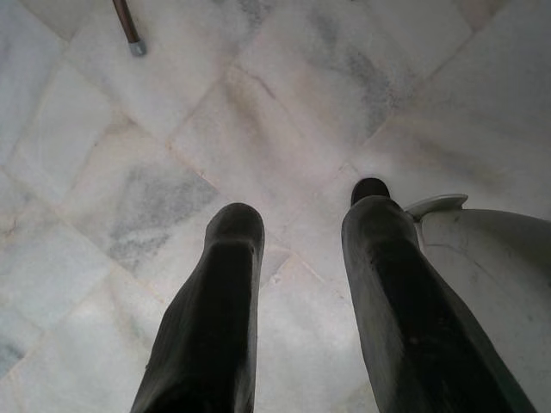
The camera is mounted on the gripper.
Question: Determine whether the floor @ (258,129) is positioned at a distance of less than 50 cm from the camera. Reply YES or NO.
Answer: NO

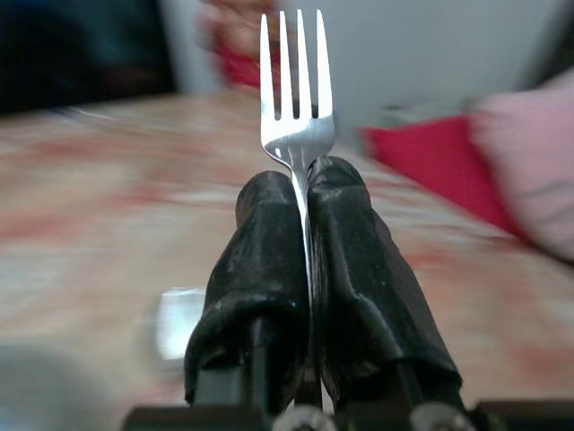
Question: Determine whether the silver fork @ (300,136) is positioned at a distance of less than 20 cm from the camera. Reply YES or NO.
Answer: YES

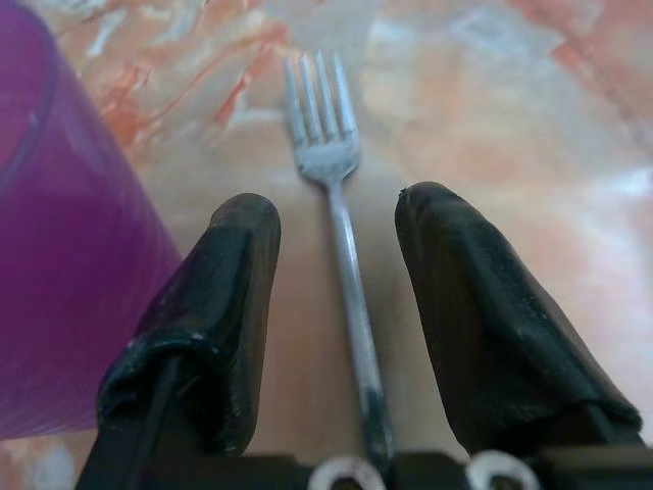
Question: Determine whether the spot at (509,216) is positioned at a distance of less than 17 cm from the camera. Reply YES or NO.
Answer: YES

